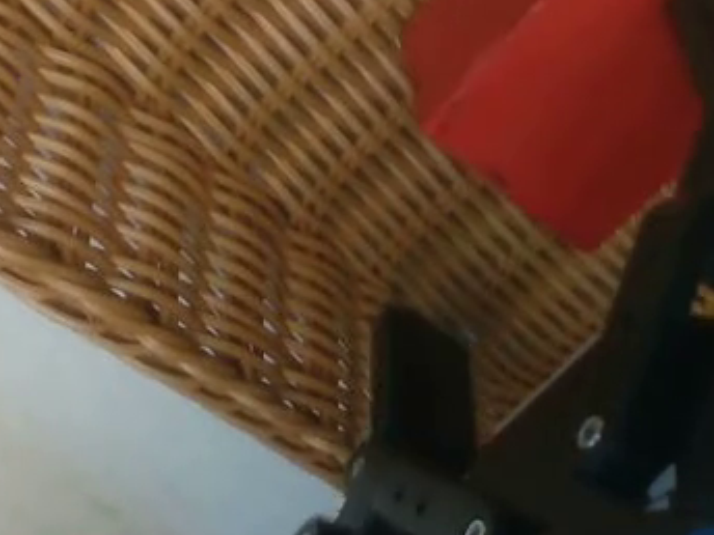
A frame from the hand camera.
Input: What depth does the camera see the red cube @ (557, 86) at?
Output: It's about 24.3 cm away.
Input: Any idea how far the spot at pixel (25, 224) is from the red cube @ (557, 86)?
Output: 11.4 cm
Input: If you stretched a string from the wicker basket @ (111, 164) straight to the spot at pixel (235, 339), how long would it be?
Output: They're about 4.9 cm apart.
Input: Estimate the distance that separates the spot at pixel (605, 90) and the spot at pixel (301, 224).
Output: It's about 10.8 cm.
Input: Need depth of the wicker basket @ (111, 164) from the camera.
Output: Approximately 29.2 cm.
